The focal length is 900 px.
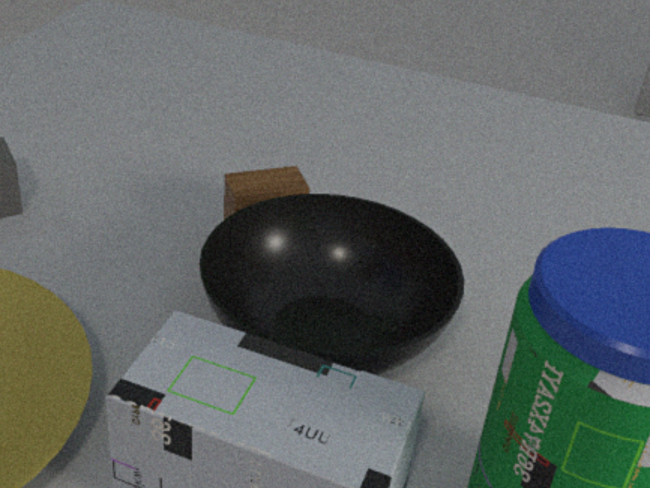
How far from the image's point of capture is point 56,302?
0.51 metres

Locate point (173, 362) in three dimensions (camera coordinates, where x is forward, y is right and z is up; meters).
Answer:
(0.408, -0.069, -0.054)

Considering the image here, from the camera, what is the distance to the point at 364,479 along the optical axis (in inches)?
14.39

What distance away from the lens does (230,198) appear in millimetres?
597

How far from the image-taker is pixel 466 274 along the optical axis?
0.60m

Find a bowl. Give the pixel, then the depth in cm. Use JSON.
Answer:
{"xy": [334, 278], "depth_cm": 57.5}

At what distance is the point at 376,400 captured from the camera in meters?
0.40

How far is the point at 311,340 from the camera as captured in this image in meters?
0.53

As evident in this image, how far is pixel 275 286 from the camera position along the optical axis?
1.851ft

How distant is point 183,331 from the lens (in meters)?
0.43
